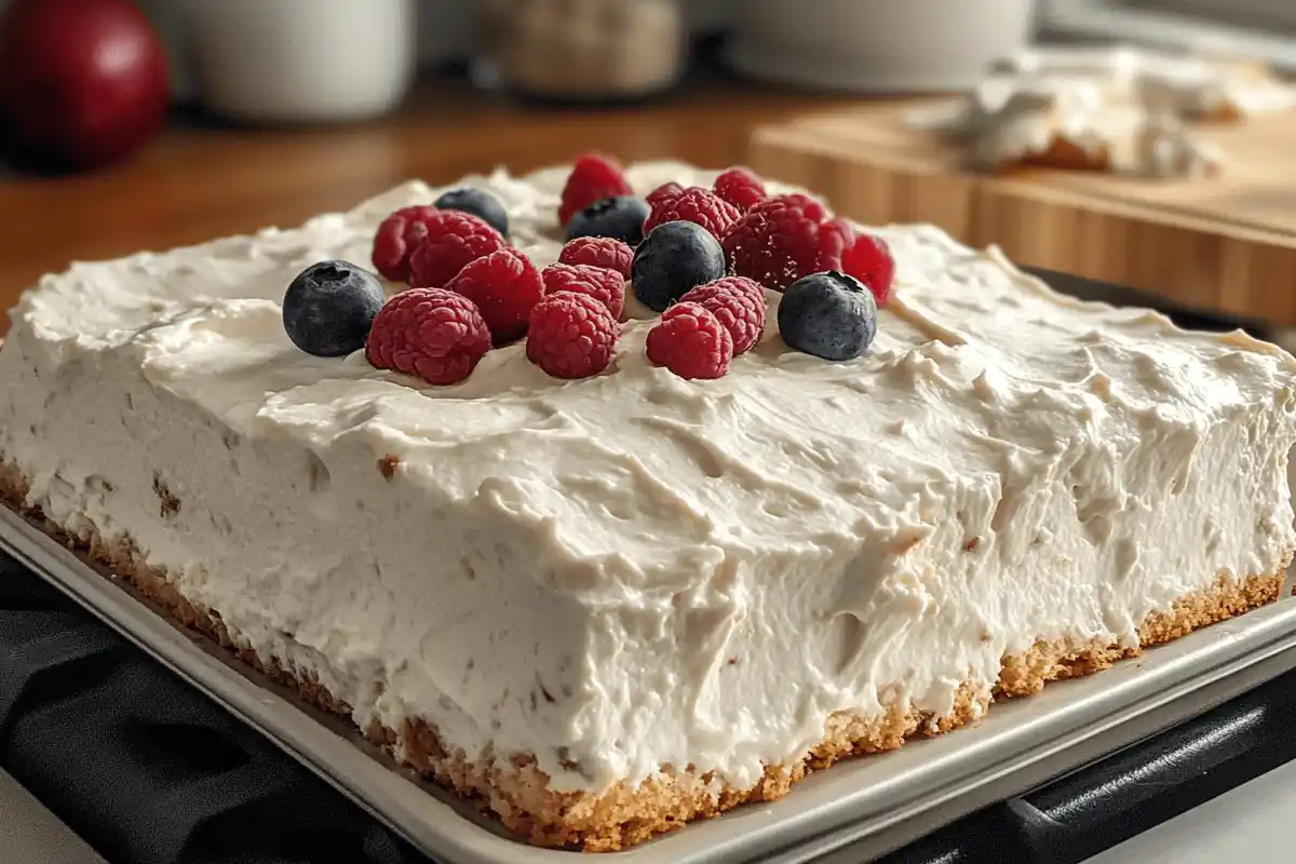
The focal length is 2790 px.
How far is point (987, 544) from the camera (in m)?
0.441
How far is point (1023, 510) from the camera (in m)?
0.443
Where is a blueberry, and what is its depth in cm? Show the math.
Position in the image: (828, 316)
Opposite edges: (779, 306), (876, 325)
Span in pixels = sqrt((876 - 779)^2 + (325 - 306)^2) = 99 px
Actual span ≈ 1.6 cm
Distance = focal length * actual span / span in pixels = 2790 * 1.6 / 99 = 45.1 cm
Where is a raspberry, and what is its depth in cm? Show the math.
Position in the image: (428, 336)
Opposite edges: (369, 335), (488, 337)
Span in pixels = sqrt((488 - 369)^2 + (337 - 335)^2) = 119 px
Actual span ≈ 1.9 cm
Distance = focal length * actual span / span in pixels = 2790 * 1.9 / 119 = 44.5 cm
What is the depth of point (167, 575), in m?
0.470
